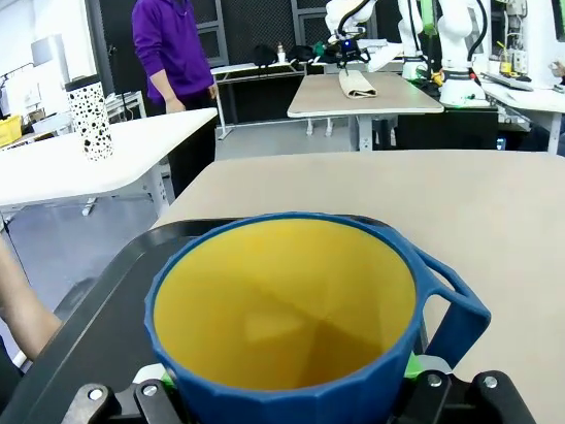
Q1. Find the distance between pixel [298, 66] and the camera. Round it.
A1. Close to 12 ft.

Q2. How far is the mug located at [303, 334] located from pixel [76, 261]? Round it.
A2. Just about 8 ft.

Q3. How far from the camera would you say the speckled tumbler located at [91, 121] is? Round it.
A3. 2 ft from the camera.

